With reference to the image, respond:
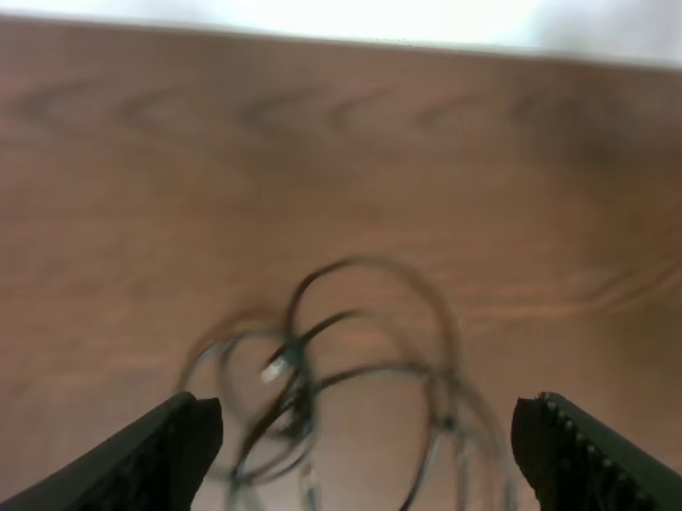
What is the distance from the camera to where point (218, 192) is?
0.458m

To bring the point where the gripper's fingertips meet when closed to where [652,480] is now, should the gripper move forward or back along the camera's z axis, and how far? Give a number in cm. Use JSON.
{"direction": "back", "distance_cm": 3.6}

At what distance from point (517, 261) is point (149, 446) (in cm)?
49.7

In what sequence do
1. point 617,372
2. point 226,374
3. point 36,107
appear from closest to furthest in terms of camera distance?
point 226,374 → point 36,107 → point 617,372

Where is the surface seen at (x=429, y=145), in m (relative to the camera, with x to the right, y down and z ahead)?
(0.104, -0.128, 0.532)

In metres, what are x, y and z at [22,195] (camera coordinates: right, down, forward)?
(-0.278, -0.053, 0.418)

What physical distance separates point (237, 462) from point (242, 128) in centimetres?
31.9

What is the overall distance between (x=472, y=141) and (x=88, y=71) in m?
0.415

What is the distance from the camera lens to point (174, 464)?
0.086m

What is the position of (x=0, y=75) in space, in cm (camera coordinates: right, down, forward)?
(-31.3, -16.6, 44.2)

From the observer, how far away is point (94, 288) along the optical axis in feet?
1.344

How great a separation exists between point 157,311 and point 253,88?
0.826 feet

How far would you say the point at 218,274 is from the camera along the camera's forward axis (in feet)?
1.432

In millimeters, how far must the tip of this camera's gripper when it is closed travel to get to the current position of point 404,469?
373

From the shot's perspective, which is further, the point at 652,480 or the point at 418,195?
the point at 418,195

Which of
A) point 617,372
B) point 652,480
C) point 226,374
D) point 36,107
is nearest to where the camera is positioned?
point 652,480

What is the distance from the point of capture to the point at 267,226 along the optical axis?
0.460m

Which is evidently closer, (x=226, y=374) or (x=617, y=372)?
(x=226, y=374)

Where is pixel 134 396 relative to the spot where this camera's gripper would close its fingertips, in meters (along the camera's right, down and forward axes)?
(-0.176, 0.084, 0.298)

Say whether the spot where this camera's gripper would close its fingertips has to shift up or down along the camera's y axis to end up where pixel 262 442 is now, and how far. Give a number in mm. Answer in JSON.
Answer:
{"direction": "down", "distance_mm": 129}

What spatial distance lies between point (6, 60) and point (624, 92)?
745mm

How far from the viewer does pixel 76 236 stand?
41.8 centimetres

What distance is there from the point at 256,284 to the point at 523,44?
461mm

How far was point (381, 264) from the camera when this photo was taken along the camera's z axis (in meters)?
0.476

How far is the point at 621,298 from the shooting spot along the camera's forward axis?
534 millimetres

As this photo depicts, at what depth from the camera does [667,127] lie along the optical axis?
0.637m

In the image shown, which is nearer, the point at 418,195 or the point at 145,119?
the point at 145,119
